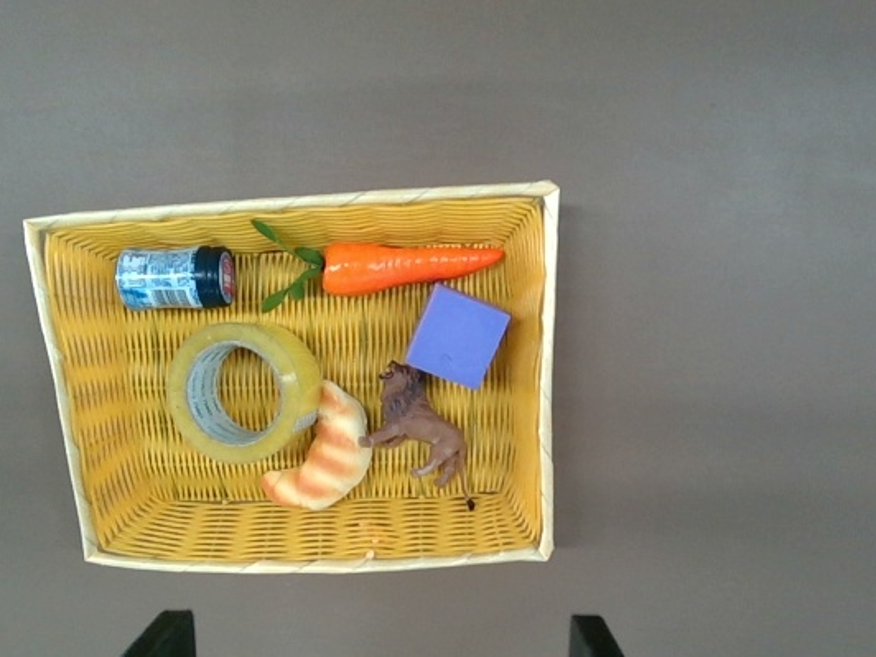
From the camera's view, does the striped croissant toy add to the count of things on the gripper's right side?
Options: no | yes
no
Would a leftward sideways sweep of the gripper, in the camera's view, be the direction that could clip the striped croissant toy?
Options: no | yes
yes
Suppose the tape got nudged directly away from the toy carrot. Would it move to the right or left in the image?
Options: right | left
left
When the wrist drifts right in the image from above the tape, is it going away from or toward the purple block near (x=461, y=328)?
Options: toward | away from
toward
